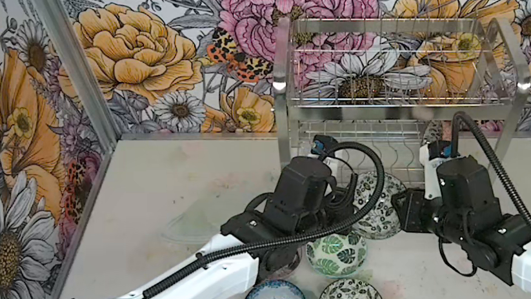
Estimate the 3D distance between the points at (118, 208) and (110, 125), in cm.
23.9
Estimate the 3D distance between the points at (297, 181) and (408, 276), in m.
0.47
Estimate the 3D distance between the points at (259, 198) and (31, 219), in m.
0.56
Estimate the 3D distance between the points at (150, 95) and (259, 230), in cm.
69.6
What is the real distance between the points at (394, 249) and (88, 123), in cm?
77.1
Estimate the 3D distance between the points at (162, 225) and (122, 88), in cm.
34.9
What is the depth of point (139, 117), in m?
1.22
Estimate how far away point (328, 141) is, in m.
0.72
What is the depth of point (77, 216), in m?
1.11
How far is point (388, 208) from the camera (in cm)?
86.2
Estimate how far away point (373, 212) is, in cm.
86.4
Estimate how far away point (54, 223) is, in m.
1.01
